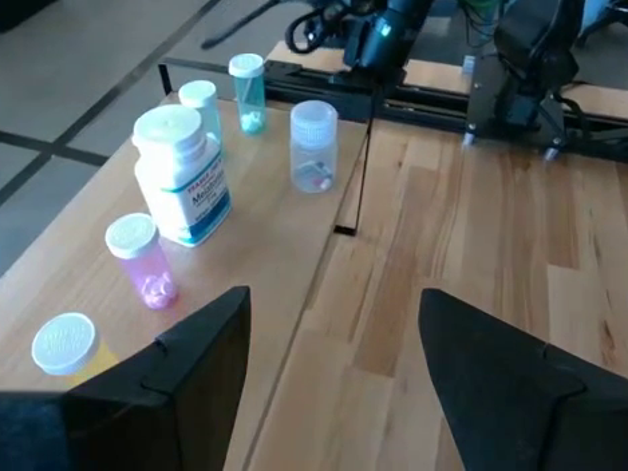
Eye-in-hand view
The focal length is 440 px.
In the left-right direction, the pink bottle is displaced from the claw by 9.8 cm left.
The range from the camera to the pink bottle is 22.0 cm.
